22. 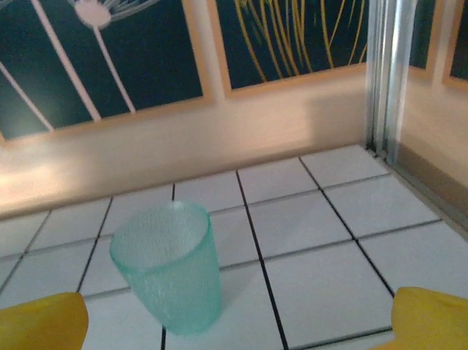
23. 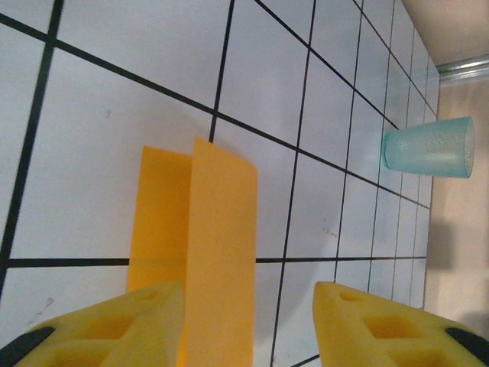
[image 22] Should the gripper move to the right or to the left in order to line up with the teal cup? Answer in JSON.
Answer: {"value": "left"}
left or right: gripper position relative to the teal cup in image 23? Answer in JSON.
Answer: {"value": "left"}
